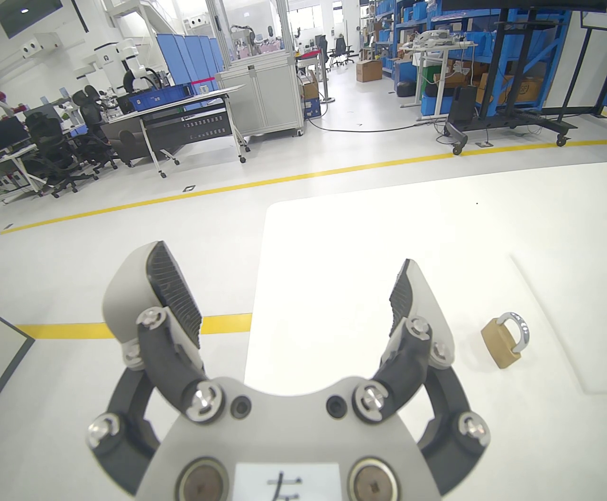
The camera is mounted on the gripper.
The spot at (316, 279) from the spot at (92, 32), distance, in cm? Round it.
~532 cm.
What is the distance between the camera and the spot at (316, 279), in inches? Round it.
~14 in.
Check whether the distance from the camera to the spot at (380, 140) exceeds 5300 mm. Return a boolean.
False
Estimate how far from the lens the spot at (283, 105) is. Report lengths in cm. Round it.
~288 cm.
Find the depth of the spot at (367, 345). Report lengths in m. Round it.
~0.27 m.
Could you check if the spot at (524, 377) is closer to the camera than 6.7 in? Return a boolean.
False
